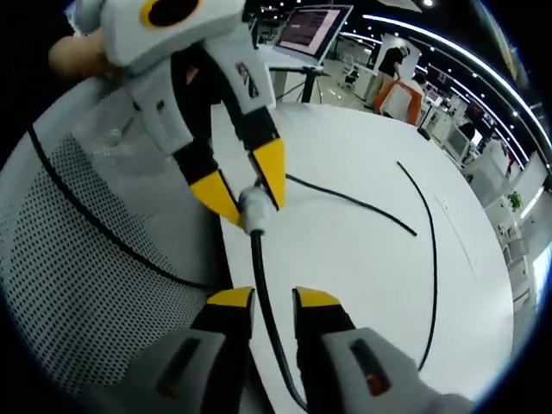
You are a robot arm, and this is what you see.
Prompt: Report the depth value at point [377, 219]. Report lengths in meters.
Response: 0.304 m

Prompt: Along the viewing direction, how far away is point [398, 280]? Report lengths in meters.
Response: 0.236 m

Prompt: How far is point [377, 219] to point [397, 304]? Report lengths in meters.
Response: 0.161 m

